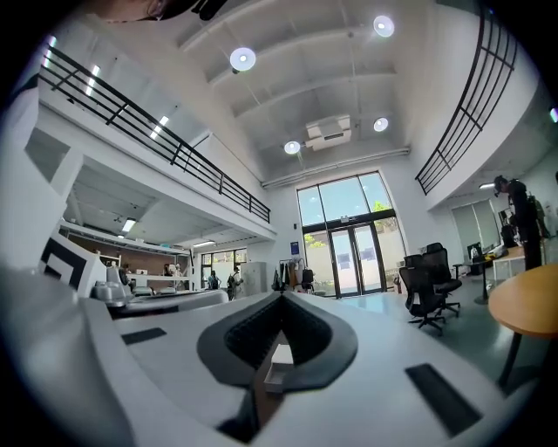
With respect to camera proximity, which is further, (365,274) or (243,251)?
(243,251)

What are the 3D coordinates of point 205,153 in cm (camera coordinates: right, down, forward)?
(-201.3, -186.5, 287.4)

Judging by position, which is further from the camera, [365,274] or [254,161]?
[254,161]

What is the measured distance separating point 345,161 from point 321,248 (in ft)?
11.058

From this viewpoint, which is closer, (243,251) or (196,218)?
(196,218)

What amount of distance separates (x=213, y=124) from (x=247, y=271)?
495.8cm

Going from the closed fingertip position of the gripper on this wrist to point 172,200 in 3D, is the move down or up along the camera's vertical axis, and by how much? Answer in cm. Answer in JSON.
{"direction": "up", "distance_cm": 45.9}

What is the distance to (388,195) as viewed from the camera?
13.154ft

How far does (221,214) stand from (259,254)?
8.942ft

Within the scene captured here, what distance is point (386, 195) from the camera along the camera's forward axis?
4085 millimetres

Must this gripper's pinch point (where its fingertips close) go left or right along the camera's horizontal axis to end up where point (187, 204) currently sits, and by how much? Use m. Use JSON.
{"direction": "left", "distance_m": 1.647}

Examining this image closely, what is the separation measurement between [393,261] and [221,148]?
6.584 m

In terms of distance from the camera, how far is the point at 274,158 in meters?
5.354

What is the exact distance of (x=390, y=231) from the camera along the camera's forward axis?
3814mm

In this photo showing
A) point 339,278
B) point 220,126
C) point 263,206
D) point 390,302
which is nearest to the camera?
point 390,302

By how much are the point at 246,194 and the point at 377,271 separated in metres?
5.101

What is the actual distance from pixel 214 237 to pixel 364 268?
5.513 meters

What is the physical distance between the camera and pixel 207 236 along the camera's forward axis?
12.889 ft

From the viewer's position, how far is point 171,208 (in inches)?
92.94

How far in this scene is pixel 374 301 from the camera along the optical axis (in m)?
2.848

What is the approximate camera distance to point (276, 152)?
5.100 metres

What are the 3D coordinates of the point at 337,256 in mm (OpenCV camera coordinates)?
(1917, 1090, 4313)

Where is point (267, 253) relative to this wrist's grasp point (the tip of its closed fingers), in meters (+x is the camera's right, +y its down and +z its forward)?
(-0.586, 1.042, 4.812)

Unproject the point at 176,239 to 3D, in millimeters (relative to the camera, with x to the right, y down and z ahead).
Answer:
(-4087, 565, 4230)

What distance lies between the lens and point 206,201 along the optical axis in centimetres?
235.6

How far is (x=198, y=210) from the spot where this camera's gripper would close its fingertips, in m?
2.660

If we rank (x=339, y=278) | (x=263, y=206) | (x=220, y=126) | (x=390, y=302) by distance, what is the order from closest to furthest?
1. (x=390, y=302)
2. (x=220, y=126)
3. (x=339, y=278)
4. (x=263, y=206)
